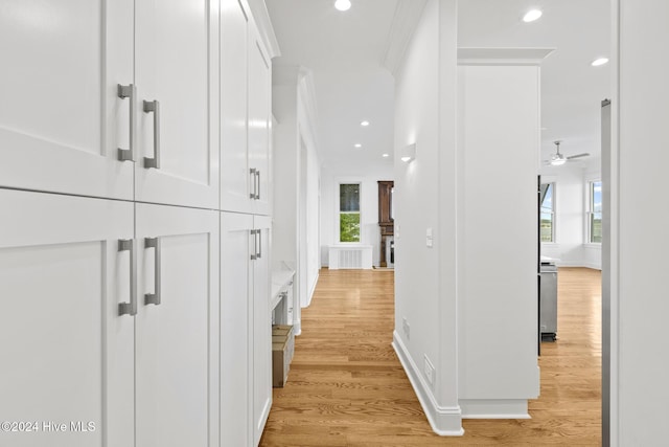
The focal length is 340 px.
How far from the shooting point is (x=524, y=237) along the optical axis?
2.17m

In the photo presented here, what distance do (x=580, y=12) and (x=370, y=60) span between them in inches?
69.0

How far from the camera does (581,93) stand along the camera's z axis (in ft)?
14.7

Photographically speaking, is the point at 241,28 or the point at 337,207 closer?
the point at 241,28

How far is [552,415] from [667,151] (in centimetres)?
213

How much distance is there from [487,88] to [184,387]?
2216 millimetres

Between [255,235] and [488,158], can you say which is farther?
[488,158]

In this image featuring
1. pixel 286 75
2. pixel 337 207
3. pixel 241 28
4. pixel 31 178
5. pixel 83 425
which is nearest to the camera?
pixel 31 178

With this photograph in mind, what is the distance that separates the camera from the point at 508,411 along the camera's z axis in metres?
2.17

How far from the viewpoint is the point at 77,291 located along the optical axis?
1.78 feet

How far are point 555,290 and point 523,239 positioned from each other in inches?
76.3

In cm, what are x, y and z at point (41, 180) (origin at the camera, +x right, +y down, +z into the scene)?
(-39, -6, 46)

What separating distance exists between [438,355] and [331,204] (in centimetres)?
799

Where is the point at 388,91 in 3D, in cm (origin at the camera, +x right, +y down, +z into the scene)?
(68, -165, 433)

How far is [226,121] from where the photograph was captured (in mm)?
1245

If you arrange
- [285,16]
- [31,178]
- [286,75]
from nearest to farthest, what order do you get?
1. [31,178]
2. [285,16]
3. [286,75]

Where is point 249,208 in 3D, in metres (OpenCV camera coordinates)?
(-0.39, -0.07, 1.59)

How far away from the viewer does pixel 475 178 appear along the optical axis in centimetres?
215

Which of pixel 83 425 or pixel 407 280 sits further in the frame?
pixel 407 280

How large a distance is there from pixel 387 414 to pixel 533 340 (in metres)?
1.03

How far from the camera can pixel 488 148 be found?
84.4 inches

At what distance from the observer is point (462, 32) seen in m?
3.03

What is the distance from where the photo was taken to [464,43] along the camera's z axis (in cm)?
322
